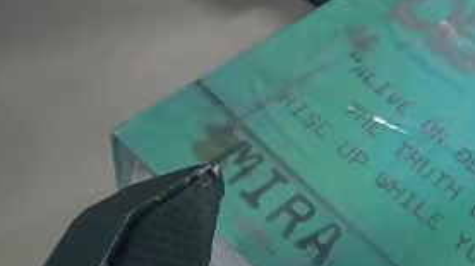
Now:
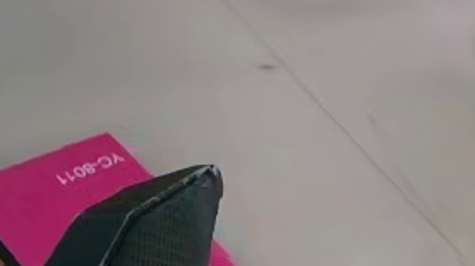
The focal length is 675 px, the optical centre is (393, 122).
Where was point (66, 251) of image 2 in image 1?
on the gripper
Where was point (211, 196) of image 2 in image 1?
on the gripper
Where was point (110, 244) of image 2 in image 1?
on the gripper
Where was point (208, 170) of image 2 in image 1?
on the gripper
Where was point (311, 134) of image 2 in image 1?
out of view
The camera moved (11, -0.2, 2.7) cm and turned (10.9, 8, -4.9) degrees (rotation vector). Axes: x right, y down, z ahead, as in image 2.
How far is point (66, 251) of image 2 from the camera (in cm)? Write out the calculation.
Match in image 1: it moves with the camera, so can't triangulate
Depth ≈ 7.0 cm
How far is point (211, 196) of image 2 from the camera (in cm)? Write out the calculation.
Match in image 1: it moves with the camera, so can't triangulate
Depth ≈ 10.2 cm
